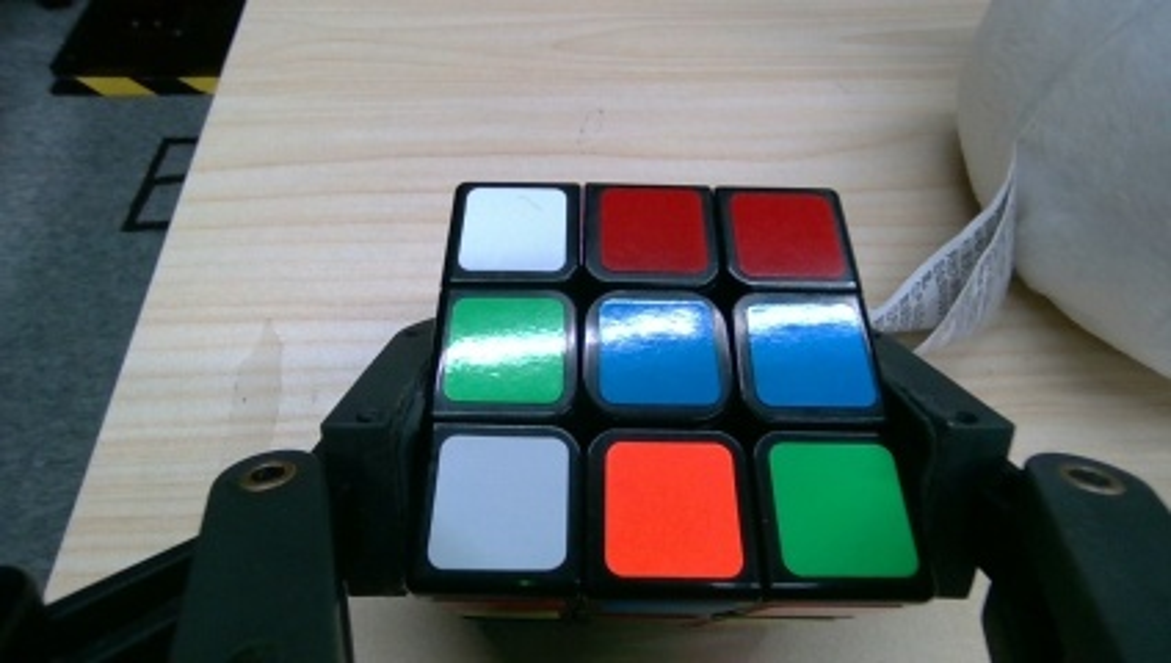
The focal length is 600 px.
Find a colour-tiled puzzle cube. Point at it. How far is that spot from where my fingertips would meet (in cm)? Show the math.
Where the fingertips would meet: pixel (636, 371), depth: about 11.4 cm
Colour-tiled puzzle cube: pixel (661, 396), depth: about 6.8 cm
Forward = object depth - fingertip depth = 6.8 - 11.4 = -4.6 cm
Right of the fingertips: about -0.1 cm
Down from the fingertips: about 0.0 cm
Straight-line distance = sqrt(forward^2 + right^2 + down^2) = sqrt((-4.6)^2 + (-0.1)^2 + 0.0^2) = 4.6 cm
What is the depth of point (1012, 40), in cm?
13.8
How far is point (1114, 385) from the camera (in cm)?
14.2
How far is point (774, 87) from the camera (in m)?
0.192
